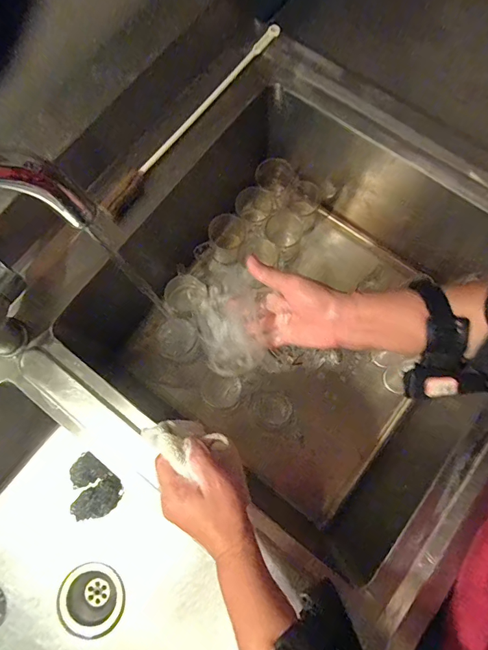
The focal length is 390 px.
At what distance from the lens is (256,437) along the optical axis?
2.380 ft

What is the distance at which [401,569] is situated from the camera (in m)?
0.449

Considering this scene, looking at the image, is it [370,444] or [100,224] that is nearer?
[100,224]

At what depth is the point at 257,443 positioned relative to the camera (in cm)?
72.2

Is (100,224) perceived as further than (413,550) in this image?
Yes

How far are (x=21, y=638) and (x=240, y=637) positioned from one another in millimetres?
550

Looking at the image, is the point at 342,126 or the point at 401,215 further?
the point at 401,215

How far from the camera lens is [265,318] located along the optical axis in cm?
46.9

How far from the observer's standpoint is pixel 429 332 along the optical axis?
370 mm

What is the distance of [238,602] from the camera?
34.6cm

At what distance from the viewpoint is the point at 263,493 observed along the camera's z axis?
2.284 ft

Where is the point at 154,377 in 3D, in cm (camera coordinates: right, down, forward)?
(-17.2, 10.1, 75.4)

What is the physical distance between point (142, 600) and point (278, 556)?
0.396 meters

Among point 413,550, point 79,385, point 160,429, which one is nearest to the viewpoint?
point 160,429

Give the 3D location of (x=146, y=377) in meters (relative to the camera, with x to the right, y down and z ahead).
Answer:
(-0.184, 0.100, 0.745)

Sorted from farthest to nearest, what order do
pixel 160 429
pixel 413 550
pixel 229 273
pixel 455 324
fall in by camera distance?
pixel 229 273 > pixel 413 550 > pixel 160 429 > pixel 455 324

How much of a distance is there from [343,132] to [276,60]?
157mm

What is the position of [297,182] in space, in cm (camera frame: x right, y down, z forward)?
(10.8, -28.7, 79.1)

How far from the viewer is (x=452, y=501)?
1.501 ft

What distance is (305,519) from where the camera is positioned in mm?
690

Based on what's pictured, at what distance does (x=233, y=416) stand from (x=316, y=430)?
159 mm

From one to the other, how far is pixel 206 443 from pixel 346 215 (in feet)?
1.879

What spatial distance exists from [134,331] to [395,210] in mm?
528
